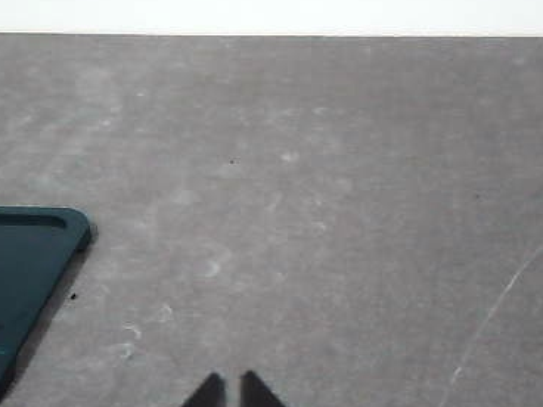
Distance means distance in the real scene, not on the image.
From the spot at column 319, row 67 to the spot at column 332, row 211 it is 25.6 cm.
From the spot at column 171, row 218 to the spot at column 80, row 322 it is 10.0 cm.
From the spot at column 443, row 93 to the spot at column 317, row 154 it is 15.3 cm.
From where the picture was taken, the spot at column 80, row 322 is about 31.4 cm away.
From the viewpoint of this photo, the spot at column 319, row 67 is 62.1 cm away.
